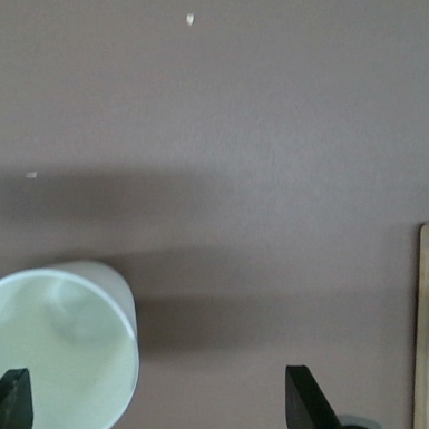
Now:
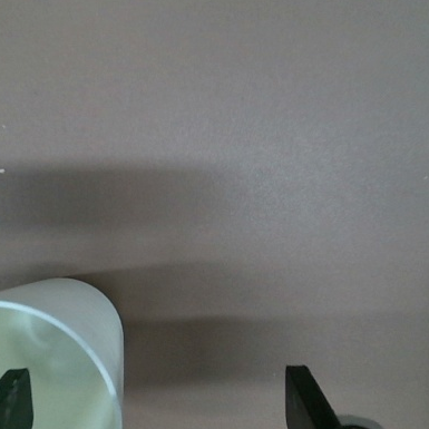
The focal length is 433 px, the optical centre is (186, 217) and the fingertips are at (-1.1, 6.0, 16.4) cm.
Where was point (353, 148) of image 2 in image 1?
[319, 153]
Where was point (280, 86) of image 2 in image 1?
[259, 103]
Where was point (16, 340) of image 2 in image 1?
[49, 313]
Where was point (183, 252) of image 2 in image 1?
[182, 239]
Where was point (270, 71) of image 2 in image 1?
[250, 92]
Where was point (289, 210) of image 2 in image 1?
[267, 204]
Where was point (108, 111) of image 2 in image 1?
[120, 126]
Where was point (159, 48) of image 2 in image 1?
[161, 74]
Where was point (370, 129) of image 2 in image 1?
[332, 138]
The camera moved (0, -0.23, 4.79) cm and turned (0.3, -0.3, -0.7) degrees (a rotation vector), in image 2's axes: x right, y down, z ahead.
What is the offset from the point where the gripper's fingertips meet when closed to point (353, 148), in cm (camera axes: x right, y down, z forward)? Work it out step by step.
In image 1: (319, 153)
Lens distortion: small
Corrected for the turn = (319, 153) rotated by (-0.3, 0.3, 0.7) degrees = (322, 157)
Parallax in x = 322 - 353 = -31 px
Pixels from centre = 322 - 186 = 136 px
Depth = (focal length * move right - pixels from centre * move ahead) / parallax = (433 * 0 - 136 * 4.79) / (-31) = (0 - 651.44) / (-31) = -651.44 / (-31) = 21.0 cm
Right of the camera = (x - centre x) * depth / focal length = (353 - 186) * 21.0 / 433 = 8.1 cm
Down from the camera = (y - centre y) * depth / focal length = (148 - 217) * 21.0 / 433 = -3.3 cm
From the fingertips = (right, down, depth) - fingertips = (8.1, -3.3, 21.0) - (-1.1, 6.0, 16.4) = (9.2, -9.3, 4.6) cm
Between the fingers? no
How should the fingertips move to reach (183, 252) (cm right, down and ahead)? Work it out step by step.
In image 1: (182, 239)
Lens distortion: small
Corrected for the turn = (182, 239) rotated by (-0.3, 0.3, 0.7) degrees = (184, 241)
Parallax in y = 241 - 252 = -11 px
Pixels from centre = 241 - 217 = 24 px
Depth = (focal length * move down - pixels from centre * move ahead) / parallax = (433 * (-0.23) - 24 * 4.79) / (-11) = (-99.59 - 114.96) / (-11) = -214.55 / (-11) = 19.5 cm
Right of the camera = (x - centre x) * depth / focal length = (183 - 186) * 19.5 / 433 = -0.1 cm
Down from the camera = (y - centre y) * depth / focal length = (252 - 217) * 19.5 / 433 = 1.6 cm
From the fingertips = (right, down, depth) - fingertips = (-0.1, 1.6, 19.5) - (-1.1, 6.0, 16.4) = (1.0, -4.4, 3.1) cm
Between the fingers? no
